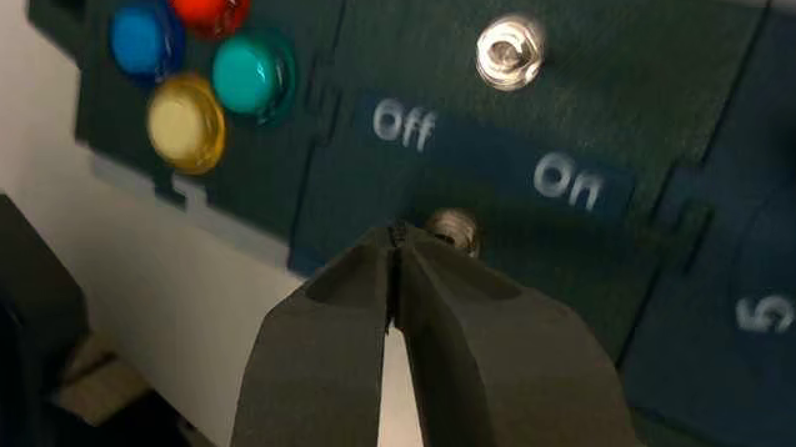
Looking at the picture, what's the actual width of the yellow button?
about 2.6 cm
